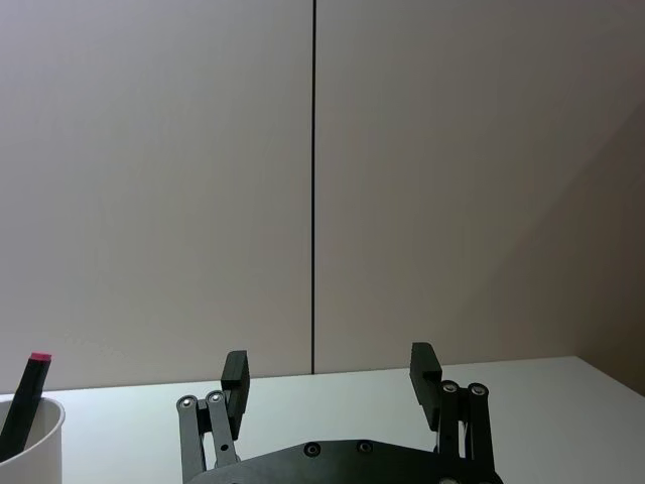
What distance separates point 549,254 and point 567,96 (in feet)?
0.724

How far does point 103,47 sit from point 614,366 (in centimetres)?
87.0

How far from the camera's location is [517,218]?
560mm

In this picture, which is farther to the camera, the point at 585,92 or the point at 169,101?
the point at 585,92

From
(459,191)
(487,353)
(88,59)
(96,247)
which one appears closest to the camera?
(88,59)

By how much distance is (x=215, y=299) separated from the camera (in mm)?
535

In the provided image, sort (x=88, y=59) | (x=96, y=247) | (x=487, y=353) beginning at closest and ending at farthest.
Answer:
(x=88, y=59) → (x=96, y=247) → (x=487, y=353)

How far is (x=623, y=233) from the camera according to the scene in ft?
1.925

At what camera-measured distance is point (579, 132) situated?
540 millimetres

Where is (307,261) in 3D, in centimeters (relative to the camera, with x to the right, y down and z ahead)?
(-1.7, 2.6, 53.9)

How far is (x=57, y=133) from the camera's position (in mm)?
460

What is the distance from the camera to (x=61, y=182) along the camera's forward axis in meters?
0.472

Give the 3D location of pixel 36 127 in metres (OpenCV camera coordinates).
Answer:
(-0.328, -0.133, 0.455)

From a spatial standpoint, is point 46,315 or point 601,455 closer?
point 601,455

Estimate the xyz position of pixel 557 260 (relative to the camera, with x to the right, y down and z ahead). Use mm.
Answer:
(353, 27, 585)

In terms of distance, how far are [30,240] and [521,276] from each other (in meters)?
0.664

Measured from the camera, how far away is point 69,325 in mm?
514

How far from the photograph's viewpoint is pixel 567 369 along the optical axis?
616mm

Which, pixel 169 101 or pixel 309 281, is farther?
pixel 309 281

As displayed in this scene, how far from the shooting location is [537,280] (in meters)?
0.590

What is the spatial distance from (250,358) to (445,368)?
11.56 inches

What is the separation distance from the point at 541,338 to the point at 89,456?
0.628 metres

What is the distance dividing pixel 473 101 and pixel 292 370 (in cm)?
44.3
